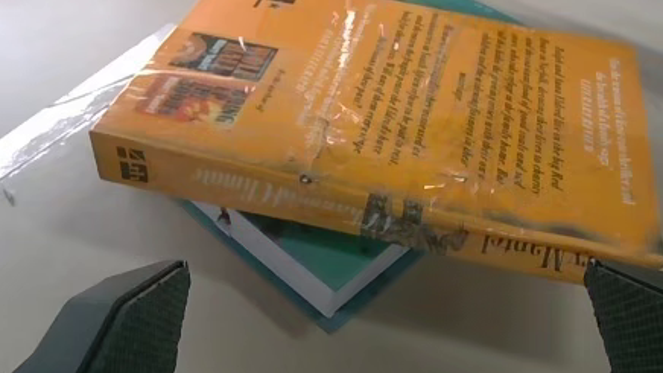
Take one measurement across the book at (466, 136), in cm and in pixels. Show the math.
Physical size: about 23.1 cm
Edge pixels: (141, 71), (654, 174)
Size in pixels = sqrt((654 - 141)^2 + (174 - 71)^2) = 523 px
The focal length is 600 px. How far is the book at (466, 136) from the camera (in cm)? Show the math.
Distance from the camera = focal length * physical size / size in pixels = 600 * 23.1 / 523 = 26.5 cm
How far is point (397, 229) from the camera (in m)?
0.238
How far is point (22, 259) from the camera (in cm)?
25.8
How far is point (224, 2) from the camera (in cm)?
32.1
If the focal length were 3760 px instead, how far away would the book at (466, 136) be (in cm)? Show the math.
Distance from the camera = focal length * physical size / size in pixels = 3760 * 23.1 / 523 = 166.1 cm
